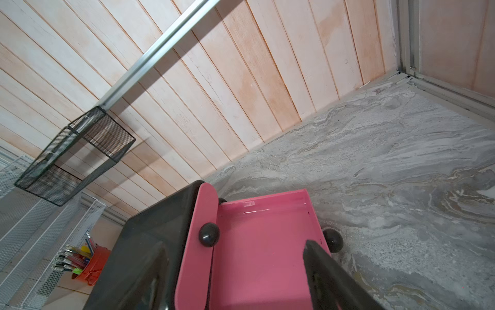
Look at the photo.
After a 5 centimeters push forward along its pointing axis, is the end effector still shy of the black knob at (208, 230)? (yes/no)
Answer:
Yes.
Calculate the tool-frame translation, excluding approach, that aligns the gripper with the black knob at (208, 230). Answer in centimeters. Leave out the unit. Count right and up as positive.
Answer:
[-4.2, -11.4]
